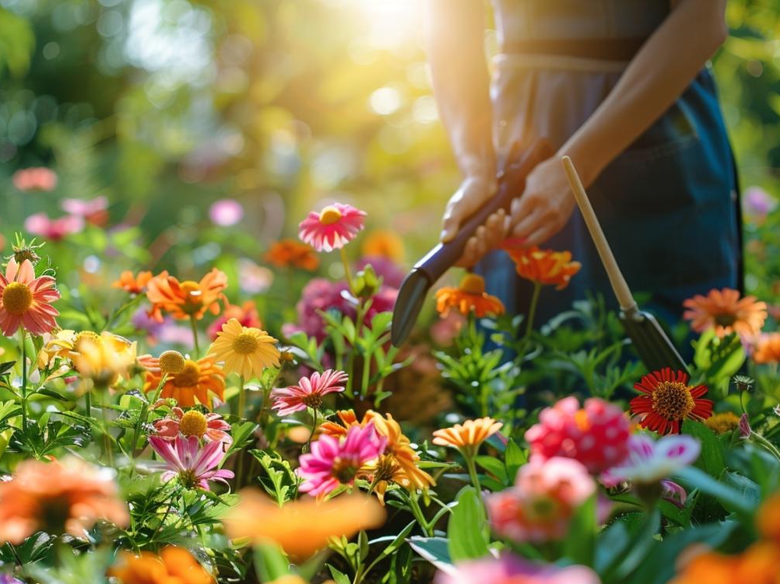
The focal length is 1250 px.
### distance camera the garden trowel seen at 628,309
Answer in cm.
134.4 cm

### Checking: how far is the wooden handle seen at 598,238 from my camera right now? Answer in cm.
123.8 cm

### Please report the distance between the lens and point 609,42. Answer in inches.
65.1 in

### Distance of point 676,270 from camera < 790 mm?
no

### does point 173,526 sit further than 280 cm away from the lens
no

